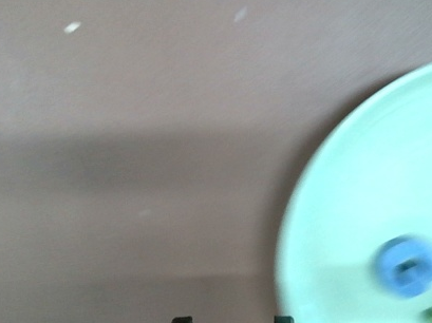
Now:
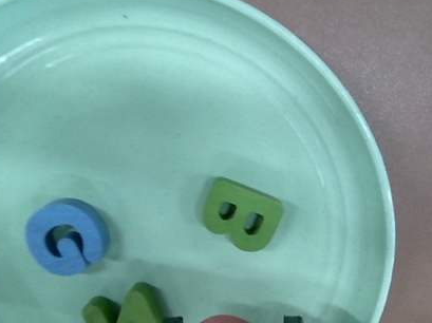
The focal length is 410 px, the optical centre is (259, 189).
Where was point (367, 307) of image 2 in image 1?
out of view
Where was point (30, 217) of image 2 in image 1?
[377, 260]
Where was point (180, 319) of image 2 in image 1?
on the gripper
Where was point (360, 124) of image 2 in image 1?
out of view
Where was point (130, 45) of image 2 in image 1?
out of view
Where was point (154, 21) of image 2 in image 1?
out of view
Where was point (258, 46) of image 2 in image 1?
out of view
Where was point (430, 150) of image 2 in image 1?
out of view
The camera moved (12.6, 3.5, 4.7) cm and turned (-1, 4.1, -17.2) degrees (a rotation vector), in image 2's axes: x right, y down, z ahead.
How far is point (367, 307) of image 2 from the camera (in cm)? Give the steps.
Match in image 1: out of view, so can't triangulate
Depth by eye: about 16.2 cm
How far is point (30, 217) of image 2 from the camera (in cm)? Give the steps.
Match in image 1: (377, 260)
Lens distortion: small
Without the rotation = (377, 260) rotated by (1, -4.1, 17.2) degrees = (321, 278)
Disparity in x = 321 - 30 = 291 px
Pixels from centre = 321 - 259 = 62 px
Depth = (focal length * move right - pixels from centre * move ahead) / disparity = (410 * 12.6 - 62 * 4.7) / 291 = (5166 - 291.4) / 291 = 4874.6 / 291 = 16.8 cm
